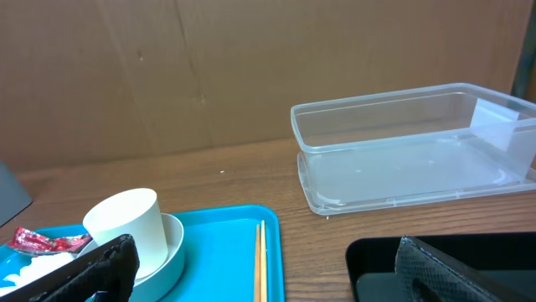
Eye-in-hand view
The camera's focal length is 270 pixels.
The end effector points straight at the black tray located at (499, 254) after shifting 22.1 centimetres to the right and 12.5 centimetres down.
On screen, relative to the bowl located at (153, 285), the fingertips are higher.
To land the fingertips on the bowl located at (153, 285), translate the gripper 11.2 centimetres to the left, 16.4 centimetres down and 11.6 centimetres forward.
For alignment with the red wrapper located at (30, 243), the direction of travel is left.
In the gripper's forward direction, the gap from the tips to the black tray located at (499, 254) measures 12.1 centimetres.
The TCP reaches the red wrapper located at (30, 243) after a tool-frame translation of 32.2 centimetres to the left, 19.8 centimetres down and 20.7 centimetres forward.
